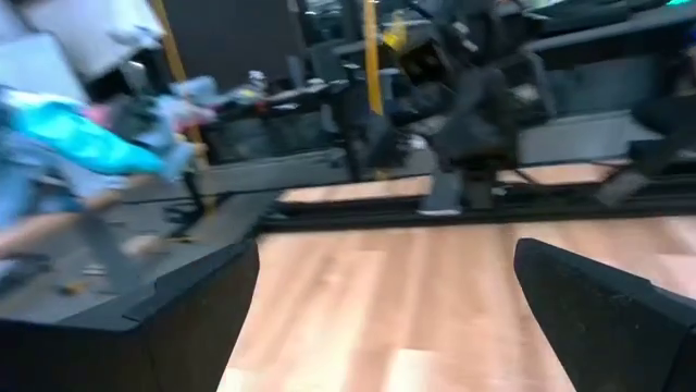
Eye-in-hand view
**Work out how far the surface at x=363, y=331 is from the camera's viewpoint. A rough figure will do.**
41 centimetres

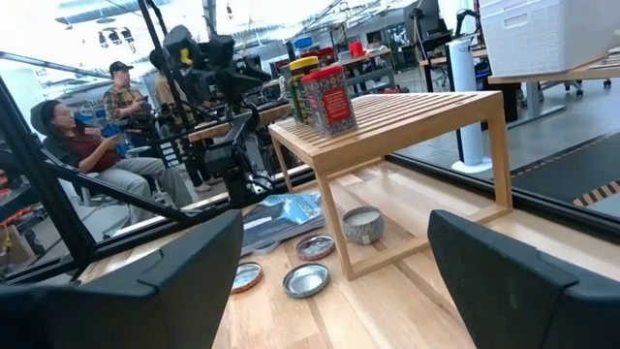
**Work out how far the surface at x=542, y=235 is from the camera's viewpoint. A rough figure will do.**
37 centimetres

